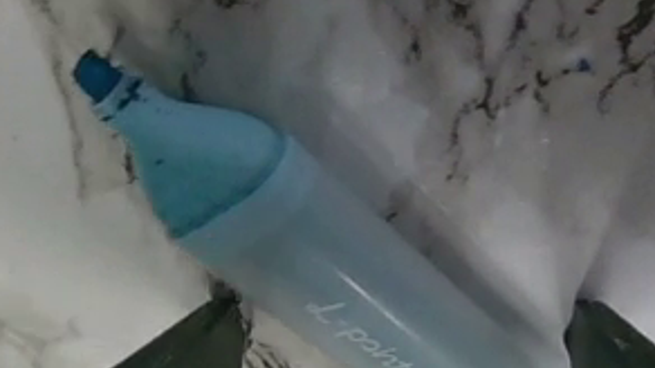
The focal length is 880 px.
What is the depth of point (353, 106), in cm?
11.9
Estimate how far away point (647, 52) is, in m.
0.11
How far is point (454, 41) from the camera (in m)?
0.11
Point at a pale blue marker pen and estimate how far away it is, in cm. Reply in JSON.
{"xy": [232, 185], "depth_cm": 11.3}
